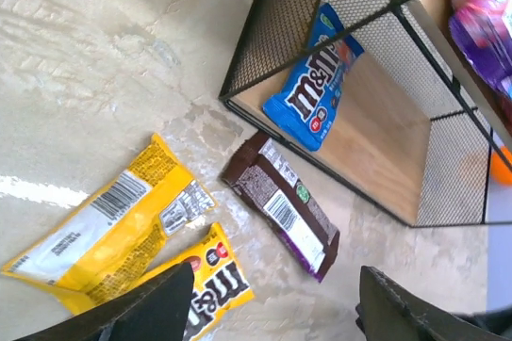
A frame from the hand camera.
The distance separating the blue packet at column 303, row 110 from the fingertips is 0.195m.
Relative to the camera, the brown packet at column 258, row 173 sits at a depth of 0.298m.
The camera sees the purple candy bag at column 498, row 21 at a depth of 0.173m.
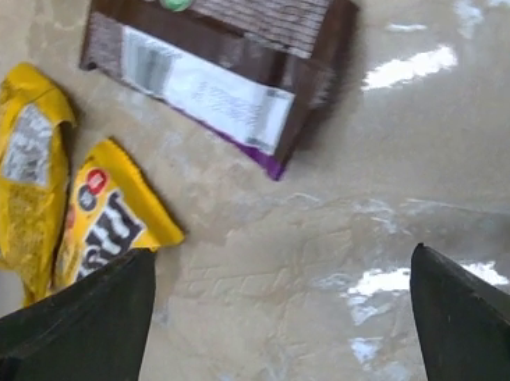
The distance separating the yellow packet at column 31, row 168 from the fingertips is 0.176m.
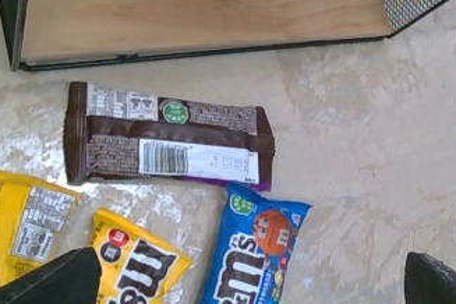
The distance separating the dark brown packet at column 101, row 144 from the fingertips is 0.207m.
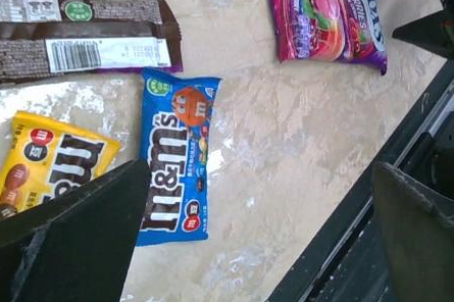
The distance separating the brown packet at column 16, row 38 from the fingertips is 0.194m.
